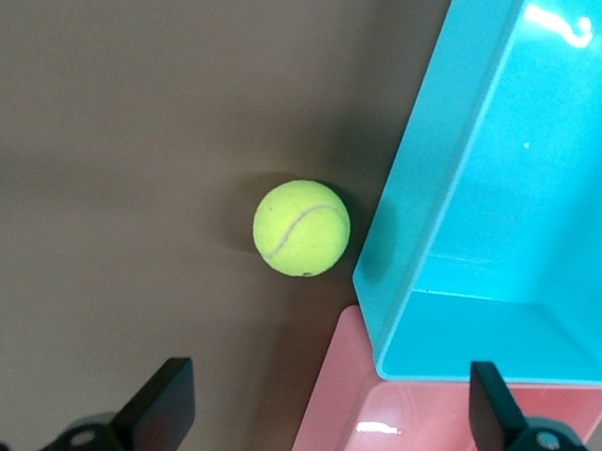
The left/right displacement of the tennis ball near x=299, y=226 relative to the tool tip is 30 millimetres left.
Straight-line range from the fingertips to the blue bin near x=459, y=114: 169 millimetres.
In the pointing direction, the distance still to close between the jaws and the pink bin near x=339, y=430 is 174 millimetres.
